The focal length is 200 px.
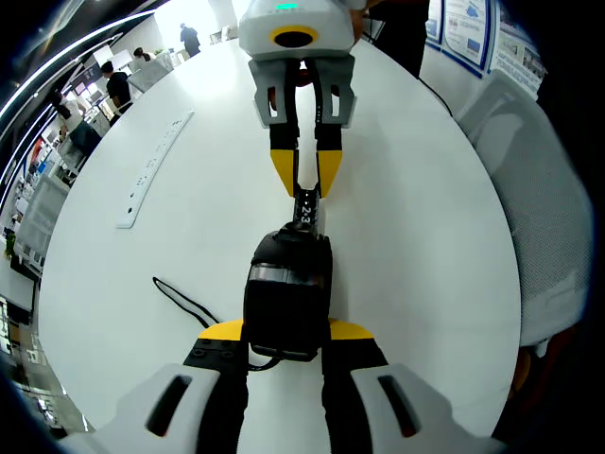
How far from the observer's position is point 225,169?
9.72 inches

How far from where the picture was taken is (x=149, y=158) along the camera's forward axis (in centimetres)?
29.9

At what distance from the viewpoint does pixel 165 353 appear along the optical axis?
14.9cm

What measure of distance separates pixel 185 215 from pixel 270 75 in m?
0.185

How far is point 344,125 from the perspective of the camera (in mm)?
146

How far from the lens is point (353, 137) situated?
0.822ft

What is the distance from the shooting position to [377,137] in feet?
0.813

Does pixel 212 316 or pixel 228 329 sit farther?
pixel 212 316

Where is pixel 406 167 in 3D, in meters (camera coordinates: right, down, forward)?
(0.145, -0.080, 0.219)

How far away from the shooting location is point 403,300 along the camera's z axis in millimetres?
155

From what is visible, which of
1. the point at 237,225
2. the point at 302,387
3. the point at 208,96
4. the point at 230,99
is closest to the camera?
the point at 302,387

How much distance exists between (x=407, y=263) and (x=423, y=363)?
0.335 feet

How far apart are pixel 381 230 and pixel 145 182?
0.364 m

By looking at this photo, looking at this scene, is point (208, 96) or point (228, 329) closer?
point (228, 329)

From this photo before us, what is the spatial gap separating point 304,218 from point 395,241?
94 millimetres

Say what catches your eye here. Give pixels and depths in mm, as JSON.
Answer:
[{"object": "black tape measure", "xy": [288, 293], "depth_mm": 88}, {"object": "white table", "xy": [416, 189], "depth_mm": 204}]

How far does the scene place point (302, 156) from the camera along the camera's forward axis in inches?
9.49

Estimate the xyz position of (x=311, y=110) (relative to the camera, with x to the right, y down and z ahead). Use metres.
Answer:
(0.028, -0.202, 0.292)
